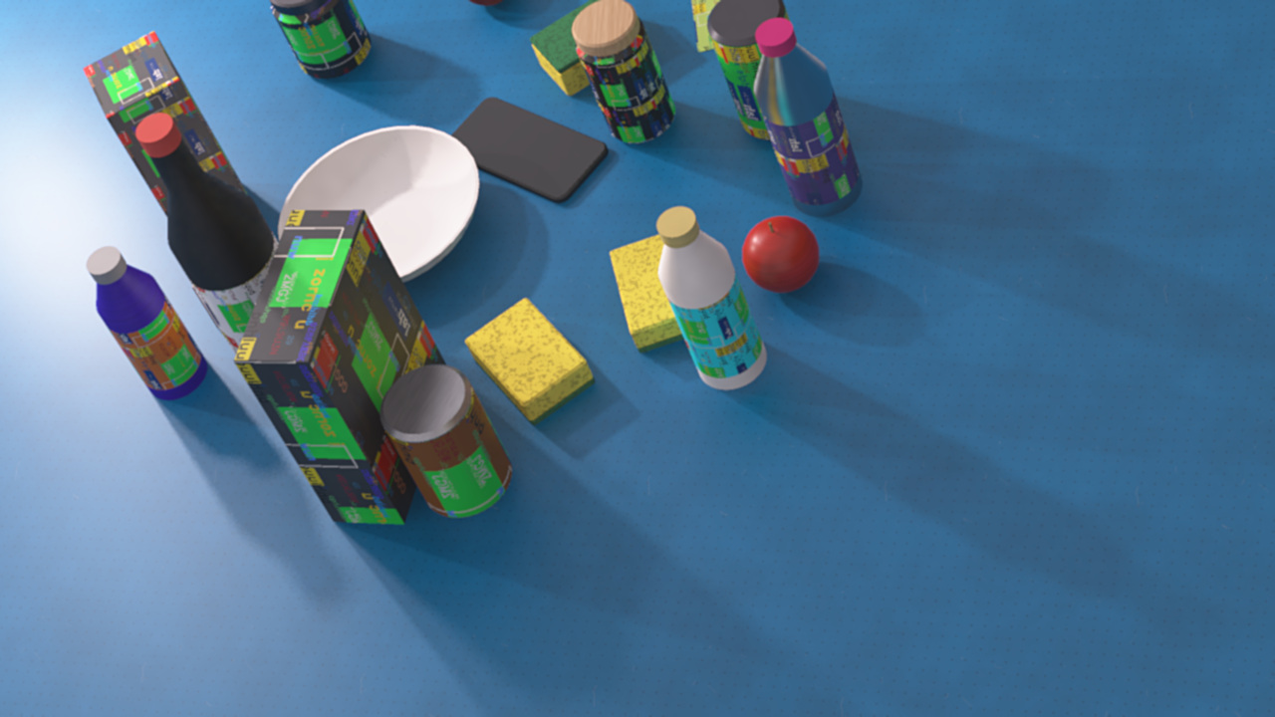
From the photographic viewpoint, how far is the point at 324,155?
2.443 metres

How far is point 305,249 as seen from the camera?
6.988 ft

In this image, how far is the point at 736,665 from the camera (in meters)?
2.047

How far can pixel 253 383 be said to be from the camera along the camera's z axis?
6.882ft

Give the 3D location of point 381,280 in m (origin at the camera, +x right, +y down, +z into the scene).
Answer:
(-0.198, -0.060, 2.169)

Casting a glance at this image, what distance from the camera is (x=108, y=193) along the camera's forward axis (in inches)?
100.47

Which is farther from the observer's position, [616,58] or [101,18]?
[101,18]

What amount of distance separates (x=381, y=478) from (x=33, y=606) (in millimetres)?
324

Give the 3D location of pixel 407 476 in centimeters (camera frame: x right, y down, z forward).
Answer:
(-18.2, 9.3, 221.9)

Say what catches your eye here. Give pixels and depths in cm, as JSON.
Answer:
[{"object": "bowl", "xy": [396, 191], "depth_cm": 244.4}, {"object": "bottle", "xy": [145, 326], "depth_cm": 229.9}]

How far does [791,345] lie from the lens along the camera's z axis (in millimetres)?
2220

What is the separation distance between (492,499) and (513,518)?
0.022 m

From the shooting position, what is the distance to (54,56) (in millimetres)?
2695

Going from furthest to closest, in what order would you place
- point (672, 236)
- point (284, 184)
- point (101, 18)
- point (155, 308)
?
point (101, 18) → point (284, 184) → point (155, 308) → point (672, 236)

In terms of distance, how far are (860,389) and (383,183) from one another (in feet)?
1.680

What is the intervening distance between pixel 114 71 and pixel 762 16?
0.545 meters

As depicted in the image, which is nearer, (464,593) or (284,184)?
(464,593)

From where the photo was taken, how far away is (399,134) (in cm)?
244.1
